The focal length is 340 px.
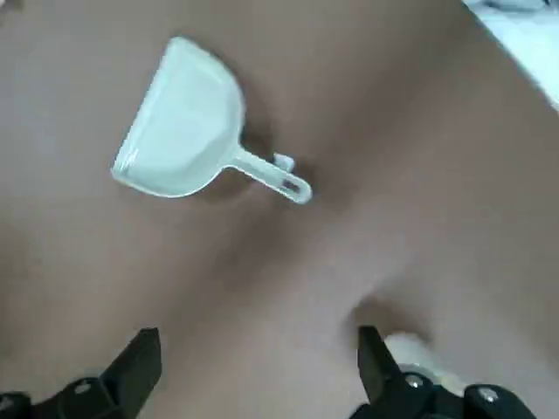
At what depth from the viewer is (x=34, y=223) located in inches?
21.36

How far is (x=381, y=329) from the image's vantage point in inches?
23.01

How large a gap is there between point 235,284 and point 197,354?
14.3 centimetres

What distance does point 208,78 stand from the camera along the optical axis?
52.2 centimetres

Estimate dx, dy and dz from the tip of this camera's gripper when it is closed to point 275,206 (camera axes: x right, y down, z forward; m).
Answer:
(0.000, -0.062, 0.396)

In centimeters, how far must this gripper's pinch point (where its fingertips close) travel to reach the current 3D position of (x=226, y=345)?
46.8

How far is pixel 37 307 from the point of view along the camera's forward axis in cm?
56.1

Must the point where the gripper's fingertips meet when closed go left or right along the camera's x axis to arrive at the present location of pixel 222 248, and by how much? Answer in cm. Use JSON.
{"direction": "left", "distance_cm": 8.8}

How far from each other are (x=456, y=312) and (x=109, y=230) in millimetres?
603

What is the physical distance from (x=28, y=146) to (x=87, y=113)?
108 mm

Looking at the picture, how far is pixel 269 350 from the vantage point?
1.914 ft

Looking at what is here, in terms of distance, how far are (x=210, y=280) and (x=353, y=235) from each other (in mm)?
249

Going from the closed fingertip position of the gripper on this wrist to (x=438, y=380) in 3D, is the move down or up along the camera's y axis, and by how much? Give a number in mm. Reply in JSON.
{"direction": "down", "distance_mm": 187}

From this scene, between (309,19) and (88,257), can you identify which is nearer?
(309,19)

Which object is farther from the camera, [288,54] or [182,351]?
[182,351]

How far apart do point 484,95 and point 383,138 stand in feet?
0.570

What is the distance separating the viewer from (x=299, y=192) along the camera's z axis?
0.473 meters

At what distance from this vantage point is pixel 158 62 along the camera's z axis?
0.516 m

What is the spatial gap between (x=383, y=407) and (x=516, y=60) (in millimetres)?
635

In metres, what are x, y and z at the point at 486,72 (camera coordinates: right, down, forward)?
(0.327, -0.219, 0.531)

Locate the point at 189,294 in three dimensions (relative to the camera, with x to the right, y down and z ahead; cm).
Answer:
(-15.2, 14.1, 56.8)

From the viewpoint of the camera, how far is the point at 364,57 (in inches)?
20.65

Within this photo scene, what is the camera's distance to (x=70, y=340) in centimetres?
57.0

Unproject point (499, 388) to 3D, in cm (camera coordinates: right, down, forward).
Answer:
(5.8, 4.7, 8.9)
